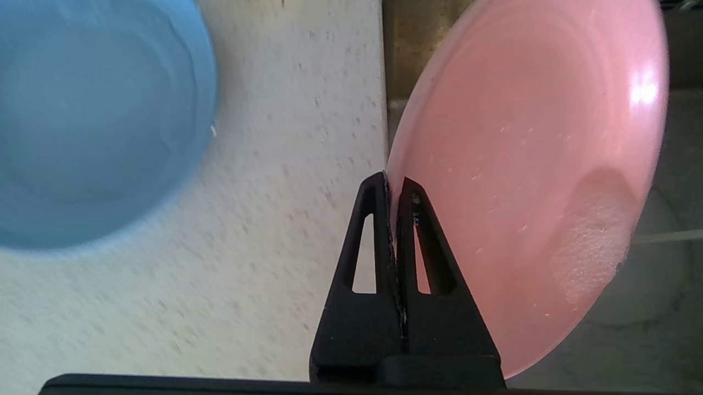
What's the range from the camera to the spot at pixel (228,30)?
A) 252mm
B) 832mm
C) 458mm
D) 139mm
A) 252mm
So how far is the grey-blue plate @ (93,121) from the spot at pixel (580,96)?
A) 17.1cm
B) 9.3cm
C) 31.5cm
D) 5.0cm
C) 31.5cm
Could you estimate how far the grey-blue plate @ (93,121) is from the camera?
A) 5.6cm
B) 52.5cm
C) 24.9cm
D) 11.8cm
C) 24.9cm
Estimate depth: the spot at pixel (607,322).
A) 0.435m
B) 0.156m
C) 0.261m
A) 0.435m
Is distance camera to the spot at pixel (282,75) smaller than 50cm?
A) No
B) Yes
B) Yes
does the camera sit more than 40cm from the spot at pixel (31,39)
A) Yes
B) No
B) No
